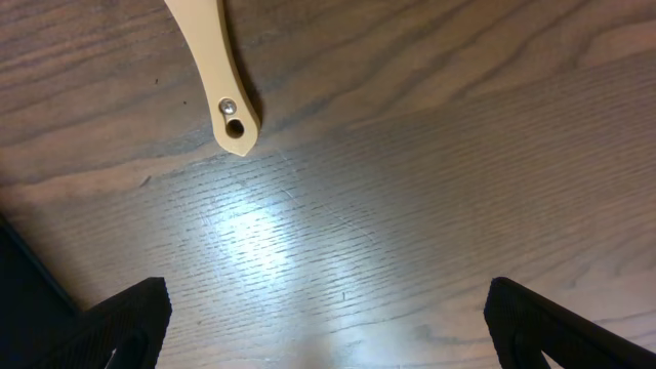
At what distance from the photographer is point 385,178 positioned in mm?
222

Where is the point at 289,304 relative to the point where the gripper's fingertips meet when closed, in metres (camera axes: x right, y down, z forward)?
(-0.028, 0.061, 0.165)

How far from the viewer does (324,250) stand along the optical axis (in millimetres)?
242

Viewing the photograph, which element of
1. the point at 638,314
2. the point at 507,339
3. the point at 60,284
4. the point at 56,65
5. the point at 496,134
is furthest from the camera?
the point at 638,314

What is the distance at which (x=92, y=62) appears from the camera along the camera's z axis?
182 millimetres

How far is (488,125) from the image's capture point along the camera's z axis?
21.1cm

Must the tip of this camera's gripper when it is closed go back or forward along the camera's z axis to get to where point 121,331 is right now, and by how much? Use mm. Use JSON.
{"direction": "back", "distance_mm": 20}

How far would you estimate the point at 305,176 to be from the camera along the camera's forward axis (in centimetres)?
21.7

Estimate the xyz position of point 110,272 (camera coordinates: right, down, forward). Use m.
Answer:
(-0.155, 0.064, 0.238)

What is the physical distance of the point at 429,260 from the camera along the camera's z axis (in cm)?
25.2

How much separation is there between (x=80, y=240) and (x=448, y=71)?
26.4 cm

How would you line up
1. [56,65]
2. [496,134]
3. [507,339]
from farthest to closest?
1. [496,134]
2. [56,65]
3. [507,339]

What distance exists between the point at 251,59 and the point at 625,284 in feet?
1.116

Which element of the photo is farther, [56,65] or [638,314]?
[638,314]

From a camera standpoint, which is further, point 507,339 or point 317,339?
point 317,339

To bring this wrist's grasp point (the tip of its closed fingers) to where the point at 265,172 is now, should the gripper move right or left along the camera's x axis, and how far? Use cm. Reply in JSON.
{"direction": "left", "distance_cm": 3.8}

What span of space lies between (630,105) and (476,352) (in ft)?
0.746

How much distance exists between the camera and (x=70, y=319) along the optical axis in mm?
243

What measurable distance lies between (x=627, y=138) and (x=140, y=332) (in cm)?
29.2

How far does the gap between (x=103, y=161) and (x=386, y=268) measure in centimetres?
20.6

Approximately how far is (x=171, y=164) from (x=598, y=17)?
0.267m

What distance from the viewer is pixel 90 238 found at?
0.740 ft

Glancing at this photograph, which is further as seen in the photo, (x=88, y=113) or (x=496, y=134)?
(x=496, y=134)

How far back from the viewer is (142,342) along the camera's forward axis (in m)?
0.084

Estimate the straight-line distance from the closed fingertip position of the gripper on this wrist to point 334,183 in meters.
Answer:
0.131

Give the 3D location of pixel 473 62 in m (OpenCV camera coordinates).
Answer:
(0.087, -0.071, 0.194)

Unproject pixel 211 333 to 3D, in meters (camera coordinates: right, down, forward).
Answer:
(-0.092, 0.122, 0.267)
